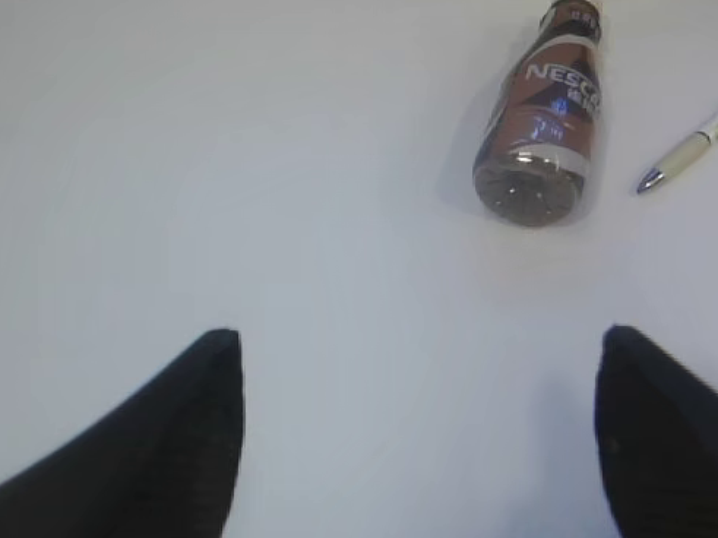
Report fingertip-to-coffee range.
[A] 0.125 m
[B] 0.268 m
[B]
